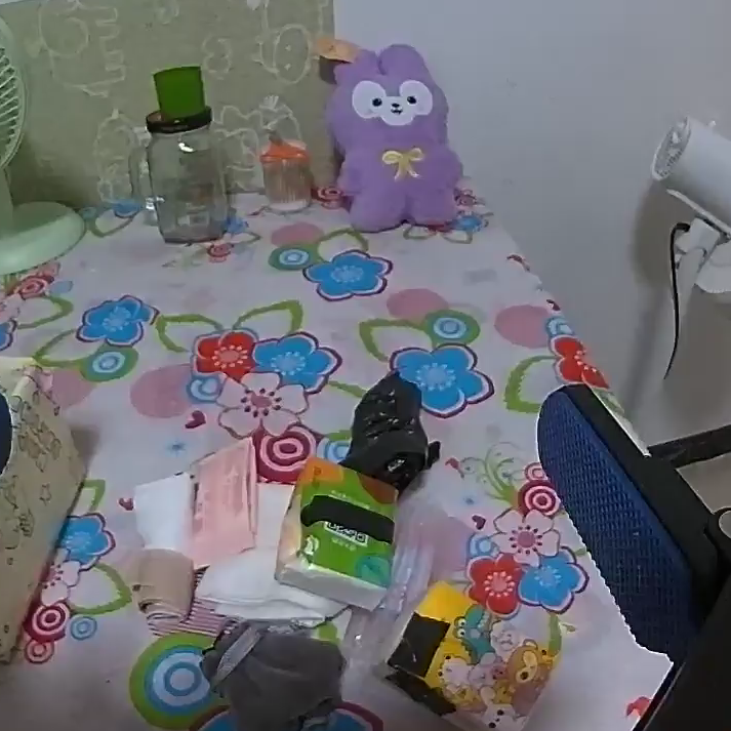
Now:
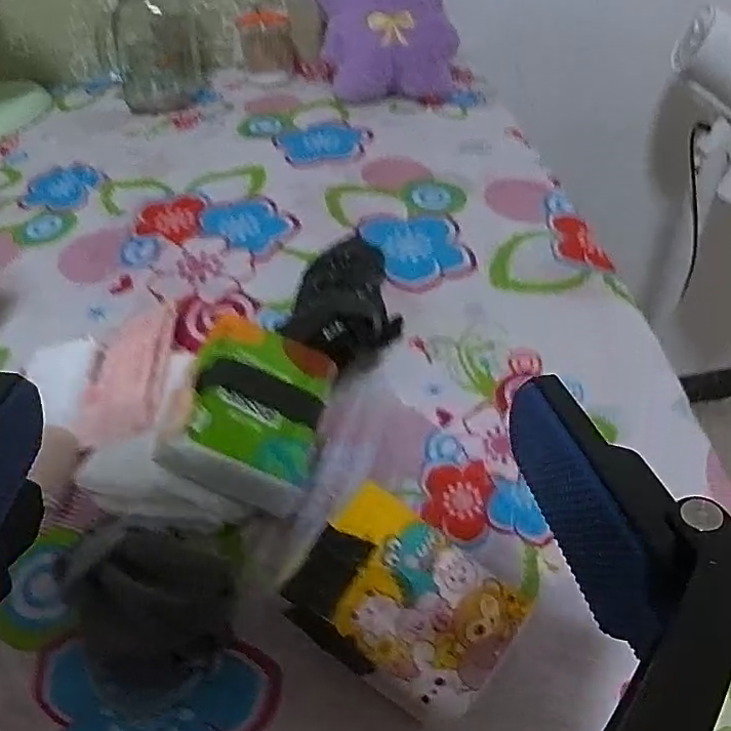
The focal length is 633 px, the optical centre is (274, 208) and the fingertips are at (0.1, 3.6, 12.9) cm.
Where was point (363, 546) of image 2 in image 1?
[441, 626]
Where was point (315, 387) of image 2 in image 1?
[387, 511]
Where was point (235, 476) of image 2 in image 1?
[341, 585]
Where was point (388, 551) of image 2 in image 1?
[458, 627]
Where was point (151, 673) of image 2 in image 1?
out of view
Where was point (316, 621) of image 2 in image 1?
[412, 681]
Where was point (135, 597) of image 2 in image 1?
[275, 680]
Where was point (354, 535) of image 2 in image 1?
[434, 619]
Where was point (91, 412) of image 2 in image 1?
[201, 538]
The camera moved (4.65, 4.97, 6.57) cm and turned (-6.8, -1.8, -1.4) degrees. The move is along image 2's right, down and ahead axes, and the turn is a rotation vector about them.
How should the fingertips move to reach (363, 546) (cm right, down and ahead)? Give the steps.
Same point in image 1: (441, 626)
Lens distortion: too large to triangulate
Depth ~ 16.9 cm
Right of the camera ~ 2.6 cm
Down from the camera ~ 10.1 cm
From the fingertips = (right, down, depth) - fingertips = (2.6, 10.1, 16.9) - (0.1, 3.6, 12.9) = (2.5, 6.5, 4.0) cm
Would the fingertips close on that exact spot? no
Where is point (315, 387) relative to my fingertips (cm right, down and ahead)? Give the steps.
Same point in image 1: (387, 511)
Lens distortion: too large to triangulate
Depth ~ 23.8 cm
Right of the camera ~ 1.6 cm
Down from the camera ~ 6.9 cm
From the fingertips = (right, down, depth) - fingertips = (1.6, 6.9, 23.8) - (0.1, 3.6, 12.9) = (1.5, 3.3, 10.9) cm
Would the fingertips close on that exact spot? no
